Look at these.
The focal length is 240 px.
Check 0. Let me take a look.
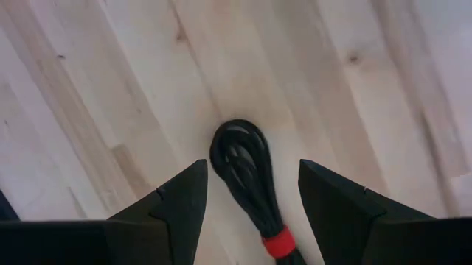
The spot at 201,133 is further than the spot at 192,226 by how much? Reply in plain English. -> It's 0.096 m farther away.
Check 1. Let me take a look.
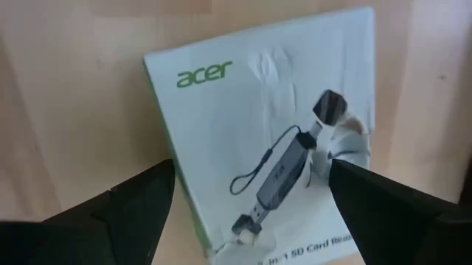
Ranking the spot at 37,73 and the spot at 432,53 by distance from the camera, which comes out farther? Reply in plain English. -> The spot at 432,53, it's more distant.
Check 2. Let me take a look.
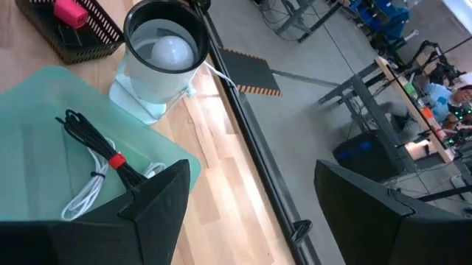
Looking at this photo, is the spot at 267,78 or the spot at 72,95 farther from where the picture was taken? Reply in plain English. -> The spot at 267,78 is deeper.
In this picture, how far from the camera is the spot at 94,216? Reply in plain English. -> It's about 0.062 m away.
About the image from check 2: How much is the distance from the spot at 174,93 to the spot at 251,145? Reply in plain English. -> Around 0.254 m.
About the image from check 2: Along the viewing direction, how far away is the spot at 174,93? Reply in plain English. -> Looks like 0.382 m.
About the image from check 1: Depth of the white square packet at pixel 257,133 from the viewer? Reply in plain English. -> Around 0.095 m.
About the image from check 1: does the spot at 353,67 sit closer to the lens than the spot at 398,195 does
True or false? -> False.
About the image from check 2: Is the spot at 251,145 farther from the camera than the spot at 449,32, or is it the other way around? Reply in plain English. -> Probably the spot at 449,32.
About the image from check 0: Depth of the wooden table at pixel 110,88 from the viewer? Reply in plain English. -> That's 0.175 m.
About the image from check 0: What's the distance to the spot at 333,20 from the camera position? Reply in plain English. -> Roughly 0.160 m from the viewpoint.
